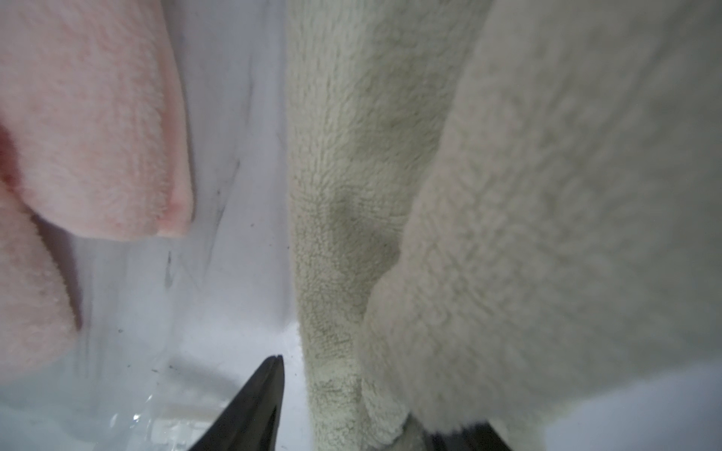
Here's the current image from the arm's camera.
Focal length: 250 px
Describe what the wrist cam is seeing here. A close-up of soft, fuzzy fabric, with a pale greenish-cream cloth filling most of the right side and pink cloth at the left edge. They're on a white surface with some dark smudges or scuffs. Dark gripper tips show at the bottom, and there's something clear and shiny in the lower left corner.
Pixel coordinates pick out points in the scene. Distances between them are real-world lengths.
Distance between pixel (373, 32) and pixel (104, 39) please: 6.9 centimetres
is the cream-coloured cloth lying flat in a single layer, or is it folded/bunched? It's folded or bunched, with one part raised over another.
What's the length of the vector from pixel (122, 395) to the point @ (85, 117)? 12.2 centimetres
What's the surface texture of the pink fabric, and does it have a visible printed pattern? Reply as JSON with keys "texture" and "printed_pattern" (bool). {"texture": "fuzzy, plush", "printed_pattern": false}
